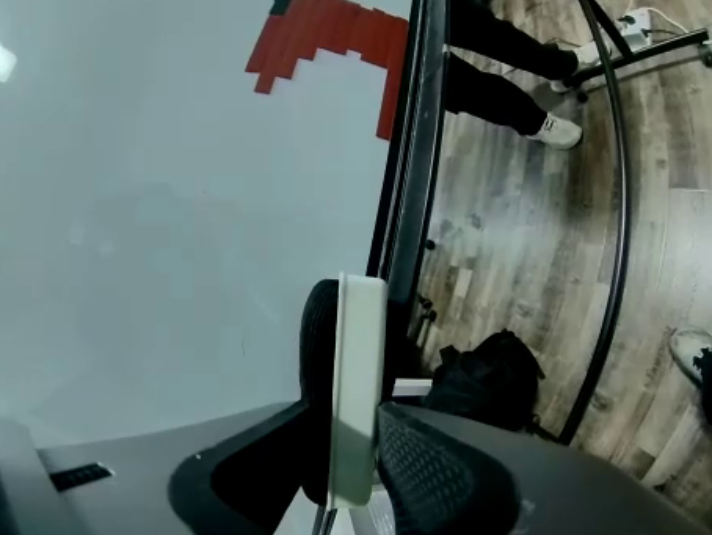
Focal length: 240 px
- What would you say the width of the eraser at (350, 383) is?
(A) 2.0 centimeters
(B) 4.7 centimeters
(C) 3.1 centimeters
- (A) 2.0 centimeters
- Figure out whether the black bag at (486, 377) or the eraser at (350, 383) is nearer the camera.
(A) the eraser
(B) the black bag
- (A) the eraser
